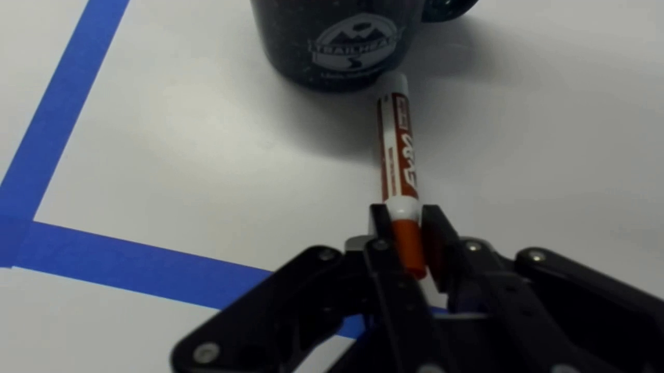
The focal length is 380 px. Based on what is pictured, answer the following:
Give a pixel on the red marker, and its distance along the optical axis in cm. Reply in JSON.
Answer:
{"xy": [398, 151], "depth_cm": 18.7}

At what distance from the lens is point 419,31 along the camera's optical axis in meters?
0.241

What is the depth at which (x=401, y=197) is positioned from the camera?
174mm

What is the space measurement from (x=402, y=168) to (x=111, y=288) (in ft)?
0.515

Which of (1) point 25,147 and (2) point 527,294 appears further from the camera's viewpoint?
(1) point 25,147

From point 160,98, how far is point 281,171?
0.084m

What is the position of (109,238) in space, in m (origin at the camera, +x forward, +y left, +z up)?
(0.198, 0.117, -0.026)

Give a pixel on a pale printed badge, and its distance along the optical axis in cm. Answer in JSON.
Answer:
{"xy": [358, 42], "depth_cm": 17.3}

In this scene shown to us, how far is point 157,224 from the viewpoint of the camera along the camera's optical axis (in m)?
0.201

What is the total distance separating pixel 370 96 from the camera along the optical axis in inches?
8.88

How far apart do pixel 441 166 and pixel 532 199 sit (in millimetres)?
55

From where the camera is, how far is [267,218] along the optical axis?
0.204 metres

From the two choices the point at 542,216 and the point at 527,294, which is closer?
the point at 527,294

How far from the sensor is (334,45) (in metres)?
0.175

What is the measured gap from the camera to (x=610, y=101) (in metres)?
0.234

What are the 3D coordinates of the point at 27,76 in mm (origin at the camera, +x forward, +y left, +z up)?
(221, 178, 65)

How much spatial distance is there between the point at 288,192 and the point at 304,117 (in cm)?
4.6

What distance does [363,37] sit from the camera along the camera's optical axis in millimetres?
169

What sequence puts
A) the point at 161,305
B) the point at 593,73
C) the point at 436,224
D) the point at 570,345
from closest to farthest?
1. the point at 570,345
2. the point at 436,224
3. the point at 161,305
4. the point at 593,73
